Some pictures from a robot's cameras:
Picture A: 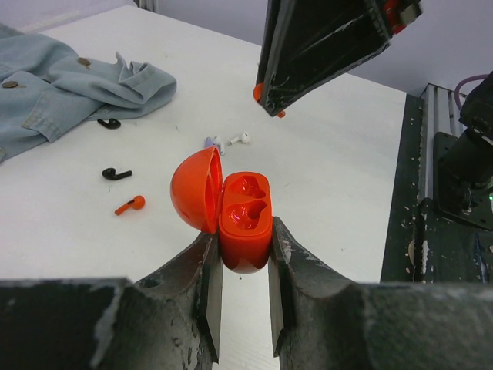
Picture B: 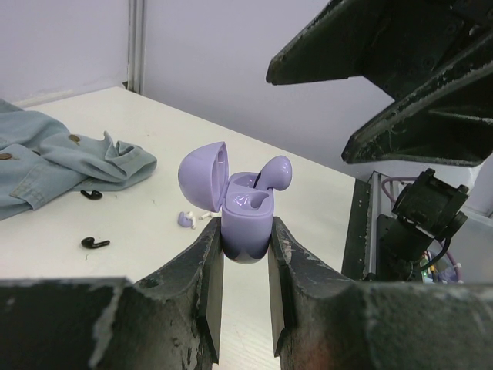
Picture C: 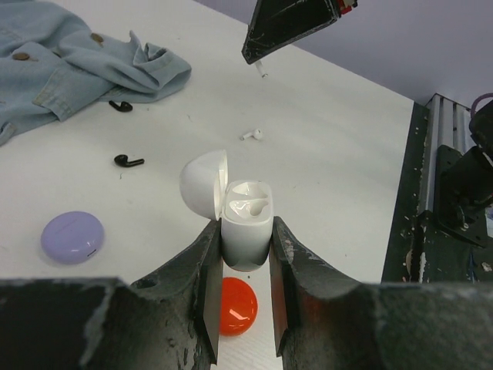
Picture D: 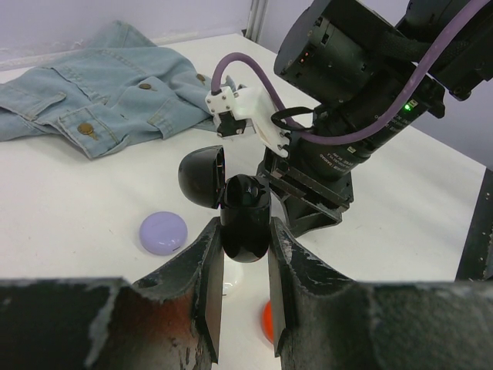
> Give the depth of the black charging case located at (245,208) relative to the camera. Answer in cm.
11.2 cm.
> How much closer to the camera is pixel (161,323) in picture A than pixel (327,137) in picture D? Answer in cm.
20.8 cm.
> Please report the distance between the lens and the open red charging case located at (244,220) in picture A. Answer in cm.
11.8 cm.
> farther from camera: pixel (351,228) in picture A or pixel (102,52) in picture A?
Pixel (102,52) in picture A.
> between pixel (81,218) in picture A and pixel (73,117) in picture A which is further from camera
Pixel (73,117) in picture A.
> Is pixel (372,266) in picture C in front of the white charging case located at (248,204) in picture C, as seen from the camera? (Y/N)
N.
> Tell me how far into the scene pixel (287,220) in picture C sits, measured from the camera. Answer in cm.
34.9 cm.
